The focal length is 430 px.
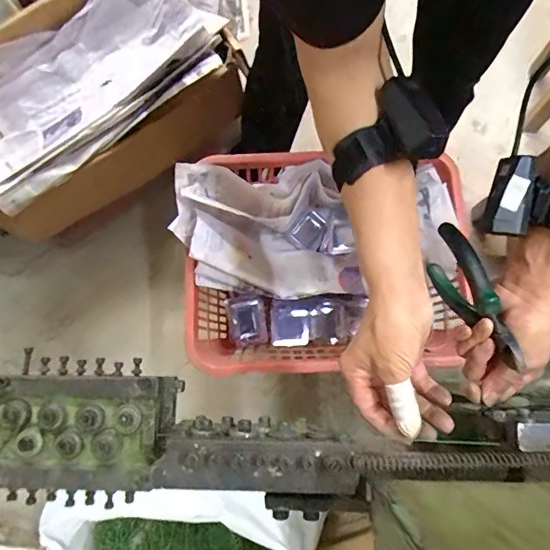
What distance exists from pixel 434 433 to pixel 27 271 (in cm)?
119.3

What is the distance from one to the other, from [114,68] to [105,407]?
973 millimetres

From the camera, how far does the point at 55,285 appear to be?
124.2 centimetres

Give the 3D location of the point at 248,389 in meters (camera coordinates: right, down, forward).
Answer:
(-0.064, 0.280, 1.052)

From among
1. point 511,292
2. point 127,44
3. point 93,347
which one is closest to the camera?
point 511,292

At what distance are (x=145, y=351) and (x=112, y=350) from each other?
0.289 ft

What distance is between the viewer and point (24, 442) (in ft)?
1.15

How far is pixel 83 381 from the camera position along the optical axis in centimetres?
36.6

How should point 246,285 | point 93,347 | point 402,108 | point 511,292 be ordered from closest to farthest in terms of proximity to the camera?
point 402,108, point 511,292, point 246,285, point 93,347

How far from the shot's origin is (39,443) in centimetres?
36.1

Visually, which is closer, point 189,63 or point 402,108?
point 402,108

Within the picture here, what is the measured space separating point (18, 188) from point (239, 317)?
487 millimetres

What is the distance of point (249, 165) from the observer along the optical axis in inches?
30.54

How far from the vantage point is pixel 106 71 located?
1.07 meters

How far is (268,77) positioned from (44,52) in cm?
63.7

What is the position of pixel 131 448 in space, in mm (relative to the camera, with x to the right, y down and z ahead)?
(-120, 145, 360)

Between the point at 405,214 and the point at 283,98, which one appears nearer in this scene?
the point at 405,214

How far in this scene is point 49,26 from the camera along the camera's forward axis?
1022mm

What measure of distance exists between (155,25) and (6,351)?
0.94 metres

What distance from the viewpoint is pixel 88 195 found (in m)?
0.97

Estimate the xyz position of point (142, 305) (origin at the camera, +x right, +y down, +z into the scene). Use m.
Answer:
(-0.368, 0.084, 1.196)

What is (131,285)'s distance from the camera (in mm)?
1183
